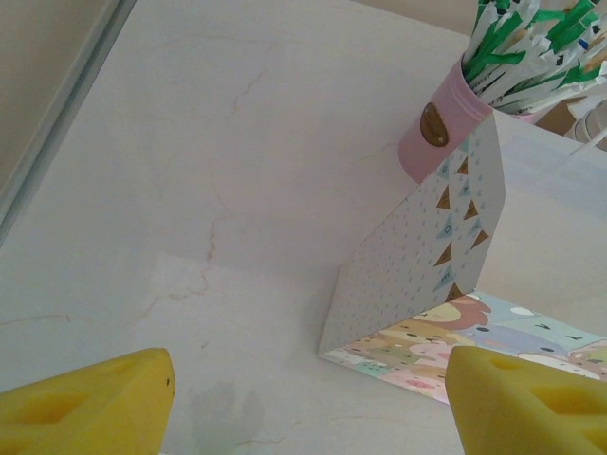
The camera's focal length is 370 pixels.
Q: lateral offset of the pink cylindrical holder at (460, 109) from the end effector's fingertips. Right 16.5 cm.
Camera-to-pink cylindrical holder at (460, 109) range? 40.0 cm.
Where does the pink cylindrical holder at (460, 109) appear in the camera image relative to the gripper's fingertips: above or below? Above.
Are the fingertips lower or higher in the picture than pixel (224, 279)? Lower.
